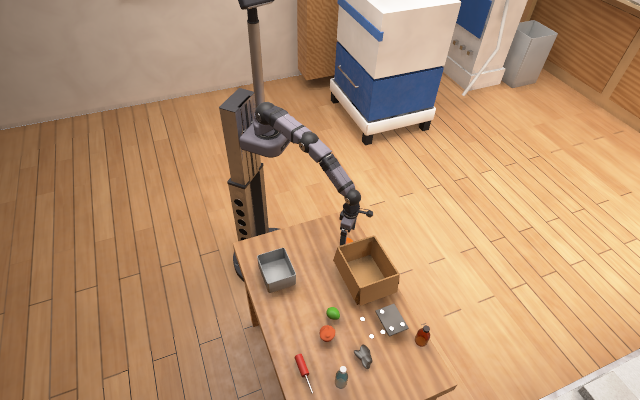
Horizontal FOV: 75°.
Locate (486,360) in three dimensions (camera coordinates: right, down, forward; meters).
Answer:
(0.956, 0.922, 2.406)

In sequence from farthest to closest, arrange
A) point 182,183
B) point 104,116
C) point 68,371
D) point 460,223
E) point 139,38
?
1. point 104,116
2. point 139,38
3. point 182,183
4. point 460,223
5. point 68,371

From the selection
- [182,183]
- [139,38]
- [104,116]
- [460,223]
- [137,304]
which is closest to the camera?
[137,304]

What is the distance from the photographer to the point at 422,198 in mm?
3293

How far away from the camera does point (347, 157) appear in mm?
3608

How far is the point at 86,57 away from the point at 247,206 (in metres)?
2.378

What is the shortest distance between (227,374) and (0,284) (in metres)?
1.608

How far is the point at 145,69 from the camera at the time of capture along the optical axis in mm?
3856

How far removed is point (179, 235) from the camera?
116.72 inches

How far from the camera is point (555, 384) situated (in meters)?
2.324

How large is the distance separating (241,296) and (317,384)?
46.75 inches

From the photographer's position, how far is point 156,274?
2736mm

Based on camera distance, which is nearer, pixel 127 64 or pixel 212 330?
pixel 212 330

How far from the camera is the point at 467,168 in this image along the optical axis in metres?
3.557

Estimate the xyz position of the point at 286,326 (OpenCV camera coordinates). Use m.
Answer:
(-0.138, 0.519, 1.720)

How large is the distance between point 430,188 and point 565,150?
1420 mm

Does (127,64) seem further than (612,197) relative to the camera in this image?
Yes

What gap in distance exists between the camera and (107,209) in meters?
3.113

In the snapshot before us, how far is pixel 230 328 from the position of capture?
8.178 feet

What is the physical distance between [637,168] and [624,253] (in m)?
1.091

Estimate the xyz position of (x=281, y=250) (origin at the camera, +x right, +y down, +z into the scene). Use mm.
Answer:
(-175, 230, 1906)

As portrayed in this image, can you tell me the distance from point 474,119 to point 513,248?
5.135 ft

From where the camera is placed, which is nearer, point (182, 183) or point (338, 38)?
point (182, 183)
